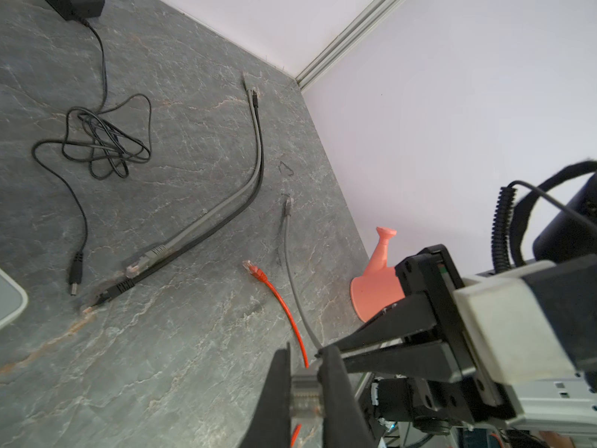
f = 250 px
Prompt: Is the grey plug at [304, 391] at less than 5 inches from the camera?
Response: yes

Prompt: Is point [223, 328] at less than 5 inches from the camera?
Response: no

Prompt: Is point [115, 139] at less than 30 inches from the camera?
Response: yes

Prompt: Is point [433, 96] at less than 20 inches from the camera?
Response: no

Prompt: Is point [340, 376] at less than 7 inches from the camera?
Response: yes

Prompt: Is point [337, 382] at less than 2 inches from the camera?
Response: no

